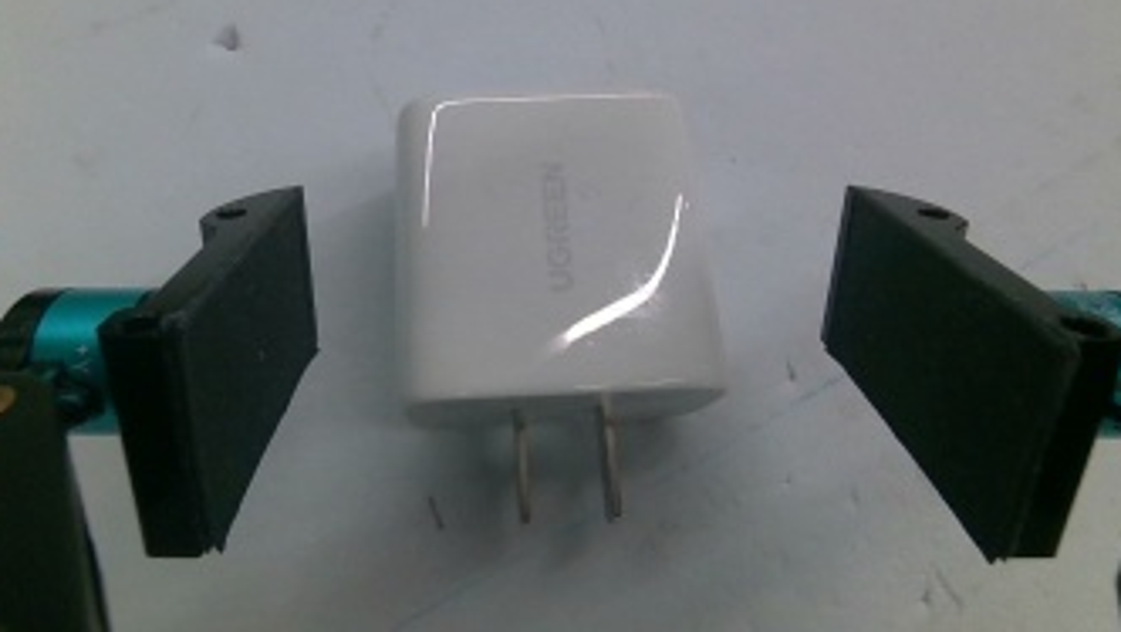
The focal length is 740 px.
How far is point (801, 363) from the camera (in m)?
0.129
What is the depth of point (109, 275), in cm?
13.1
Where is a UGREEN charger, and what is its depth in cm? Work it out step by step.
Location: (558, 322)
Edge pixels: (398, 313), (715, 302)
Apparent span = √((715 - 398)² + (313 - 302)²) = 317 px
True span ≈ 4.5 cm
Depth = focal length × true span / apparent span = 740 × 4.5 / 317 = 10.5 cm
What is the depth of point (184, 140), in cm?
14.2
